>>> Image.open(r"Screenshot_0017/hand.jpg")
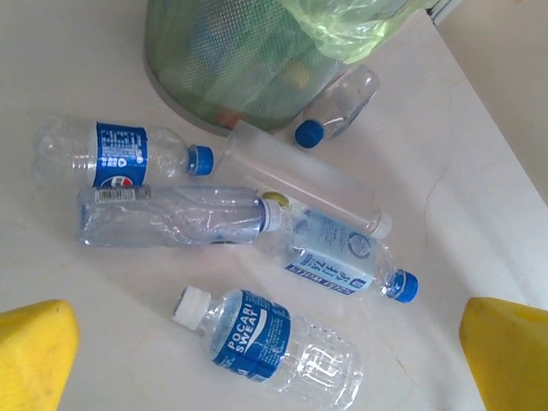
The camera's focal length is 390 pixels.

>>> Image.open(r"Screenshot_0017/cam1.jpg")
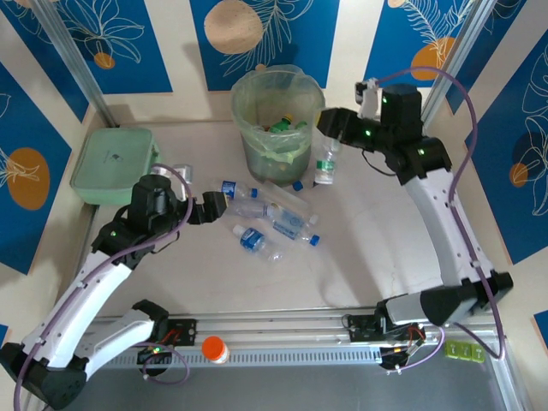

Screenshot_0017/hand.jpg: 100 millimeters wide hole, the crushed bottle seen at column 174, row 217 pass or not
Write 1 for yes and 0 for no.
1
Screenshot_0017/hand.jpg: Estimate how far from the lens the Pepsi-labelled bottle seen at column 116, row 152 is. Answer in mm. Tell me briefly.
It's about 321 millimeters away.
